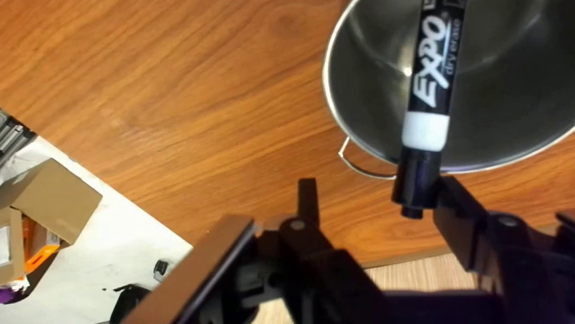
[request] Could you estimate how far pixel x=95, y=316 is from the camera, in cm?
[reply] 253.2 cm
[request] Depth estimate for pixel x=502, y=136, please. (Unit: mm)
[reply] 159 mm
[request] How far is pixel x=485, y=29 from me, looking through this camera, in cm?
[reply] 18.1 cm
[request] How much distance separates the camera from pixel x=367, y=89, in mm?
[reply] 182 mm
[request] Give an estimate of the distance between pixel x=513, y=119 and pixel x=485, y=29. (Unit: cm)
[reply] 4.9 cm
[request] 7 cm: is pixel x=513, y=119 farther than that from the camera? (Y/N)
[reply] Y
